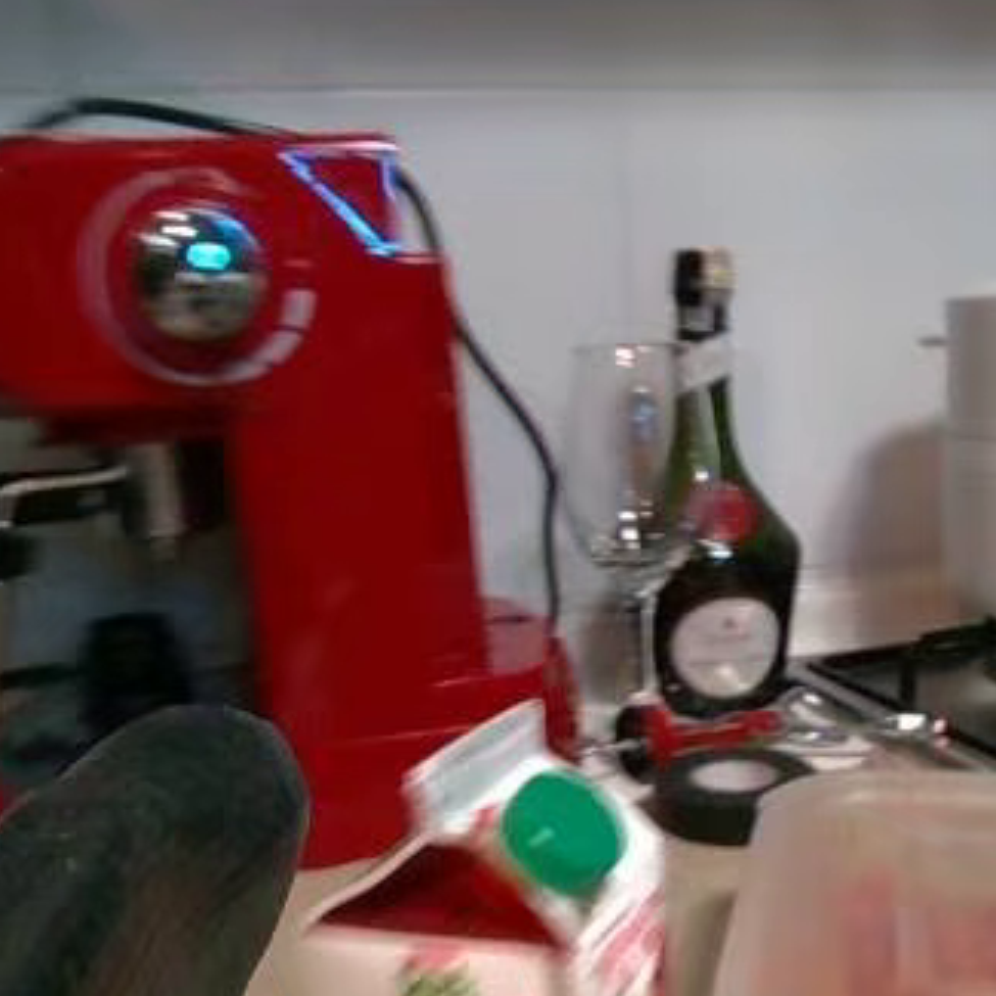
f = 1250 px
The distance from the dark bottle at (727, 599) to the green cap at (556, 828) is 36.8 cm.
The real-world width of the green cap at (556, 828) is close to 2.8 cm.
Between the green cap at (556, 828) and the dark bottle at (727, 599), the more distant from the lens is the dark bottle.
